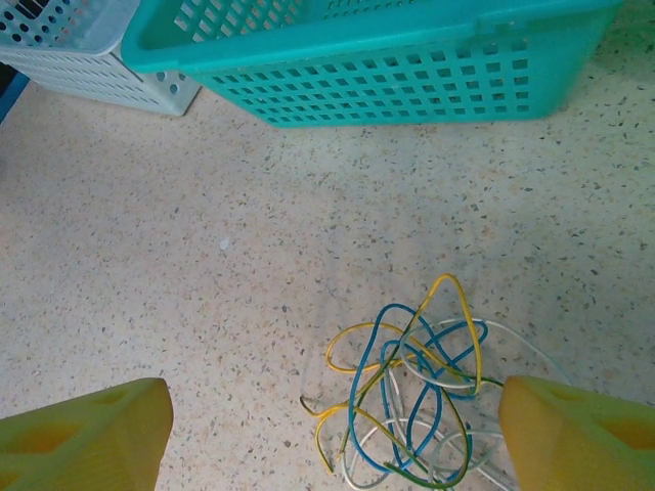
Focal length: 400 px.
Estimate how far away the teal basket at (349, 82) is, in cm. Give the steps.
Actual size: about 22.2 cm
Edge pixels: (127, 63), (582, 63)
Size in the image = 582 - 127 = 455 px
Depth = focal length * actual size / size in the image = 400 * 22.2 / 455 = 19.5 cm
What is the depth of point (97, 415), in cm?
7.3
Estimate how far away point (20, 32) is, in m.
0.454
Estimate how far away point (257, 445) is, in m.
0.216
